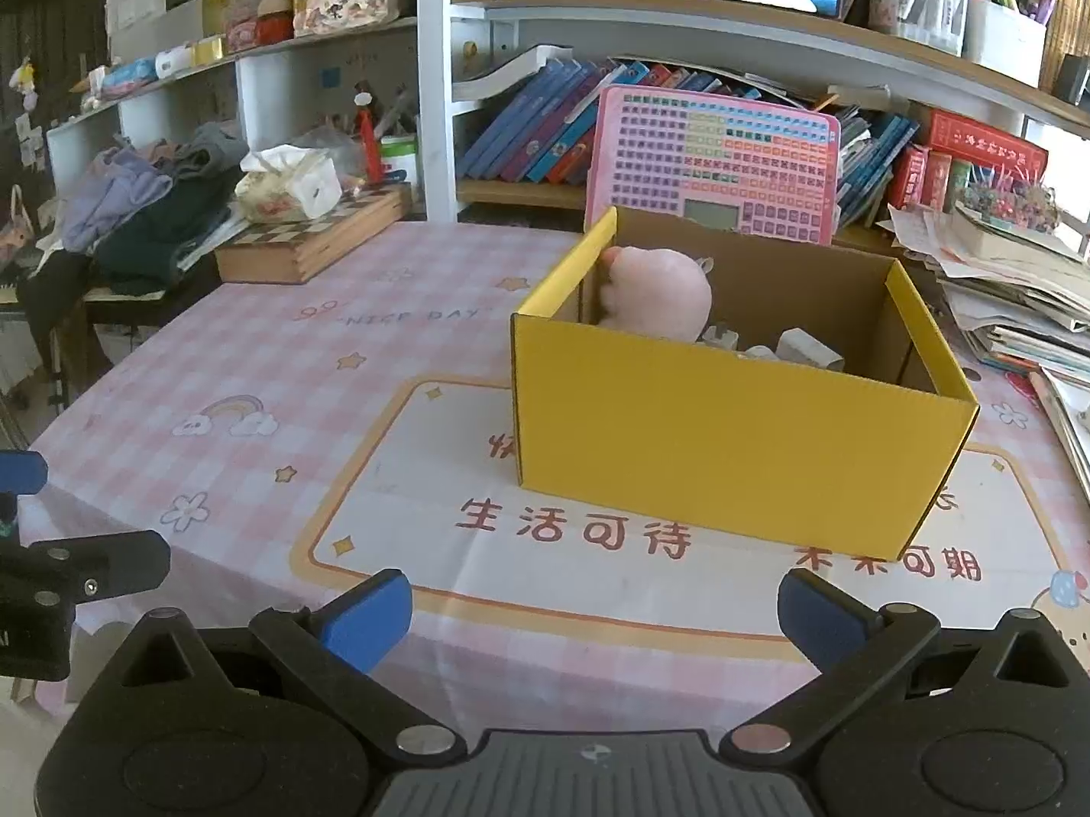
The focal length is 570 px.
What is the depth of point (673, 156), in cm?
66.7
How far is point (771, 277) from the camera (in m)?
0.438
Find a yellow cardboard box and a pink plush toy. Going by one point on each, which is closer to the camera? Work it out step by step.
Yellow cardboard box: at (693, 434), depth ≈ 29.2 cm
Pink plush toy: at (659, 293), depth ≈ 39.0 cm
Depths: 29.2 < 39.0
Answer: yellow cardboard box
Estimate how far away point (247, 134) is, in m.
0.778
